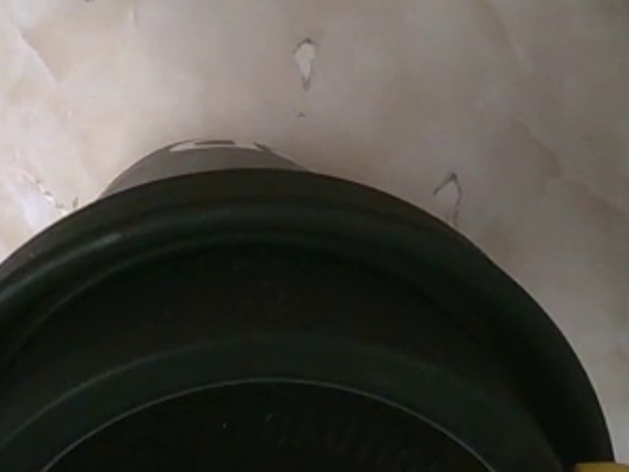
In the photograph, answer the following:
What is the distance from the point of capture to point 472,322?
0.102 m

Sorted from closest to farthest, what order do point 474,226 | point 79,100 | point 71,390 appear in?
point 71,390 < point 79,100 < point 474,226

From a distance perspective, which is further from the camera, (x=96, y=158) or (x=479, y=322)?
(x=96, y=158)

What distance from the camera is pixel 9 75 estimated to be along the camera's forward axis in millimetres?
197

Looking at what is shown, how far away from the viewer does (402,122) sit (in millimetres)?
214

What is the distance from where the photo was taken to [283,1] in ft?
0.668

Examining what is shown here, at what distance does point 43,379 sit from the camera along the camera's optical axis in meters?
0.081

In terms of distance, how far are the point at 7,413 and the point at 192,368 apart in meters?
0.020

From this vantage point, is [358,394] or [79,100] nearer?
[358,394]

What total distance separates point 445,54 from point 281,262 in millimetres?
135

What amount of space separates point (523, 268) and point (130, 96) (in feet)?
0.369

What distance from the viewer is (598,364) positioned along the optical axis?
0.237 meters

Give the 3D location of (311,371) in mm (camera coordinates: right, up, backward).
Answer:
(0, -13, -79)

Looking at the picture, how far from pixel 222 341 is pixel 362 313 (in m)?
0.016

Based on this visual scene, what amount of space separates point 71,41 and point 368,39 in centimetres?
7.3

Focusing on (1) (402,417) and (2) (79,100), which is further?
(2) (79,100)

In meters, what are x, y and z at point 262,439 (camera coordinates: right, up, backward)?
(-0.005, -0.020, -0.083)

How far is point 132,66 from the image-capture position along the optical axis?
20.1cm

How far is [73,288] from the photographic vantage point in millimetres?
92

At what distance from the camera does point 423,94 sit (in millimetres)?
214

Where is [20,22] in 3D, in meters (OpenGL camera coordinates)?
(-0.071, 0.052, -0.195)

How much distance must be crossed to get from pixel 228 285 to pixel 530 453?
0.112ft

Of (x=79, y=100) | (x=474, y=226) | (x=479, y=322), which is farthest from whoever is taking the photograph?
(x=474, y=226)
